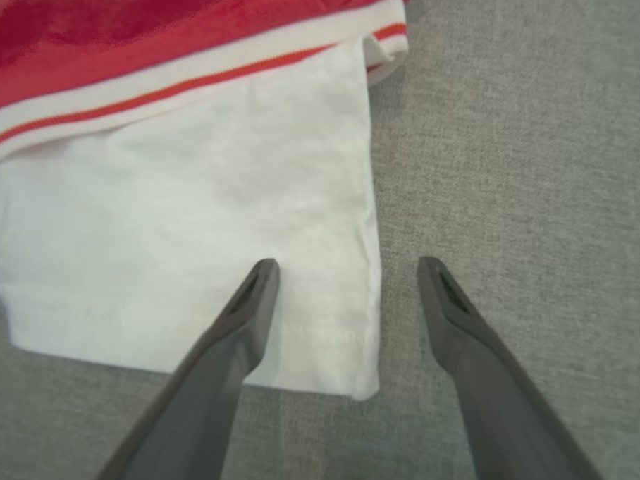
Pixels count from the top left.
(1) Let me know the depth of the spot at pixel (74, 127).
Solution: 11.3 cm
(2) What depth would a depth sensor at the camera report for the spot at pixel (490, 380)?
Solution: 6.8 cm
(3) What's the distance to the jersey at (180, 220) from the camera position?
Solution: 11.3 cm
